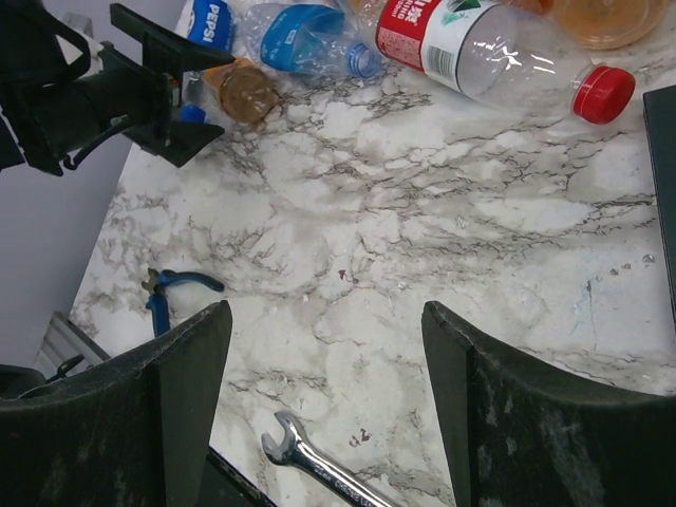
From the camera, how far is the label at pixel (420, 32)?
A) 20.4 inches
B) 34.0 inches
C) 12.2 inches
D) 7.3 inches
C
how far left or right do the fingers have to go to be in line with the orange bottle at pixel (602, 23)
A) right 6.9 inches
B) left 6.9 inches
A
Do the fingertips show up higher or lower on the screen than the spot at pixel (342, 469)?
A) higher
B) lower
A
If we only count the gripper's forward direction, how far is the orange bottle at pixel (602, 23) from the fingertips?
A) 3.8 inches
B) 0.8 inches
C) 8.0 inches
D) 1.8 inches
C
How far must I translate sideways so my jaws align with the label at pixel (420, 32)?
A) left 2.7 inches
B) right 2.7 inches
B
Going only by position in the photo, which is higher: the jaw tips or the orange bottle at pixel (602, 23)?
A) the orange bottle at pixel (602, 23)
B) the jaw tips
A
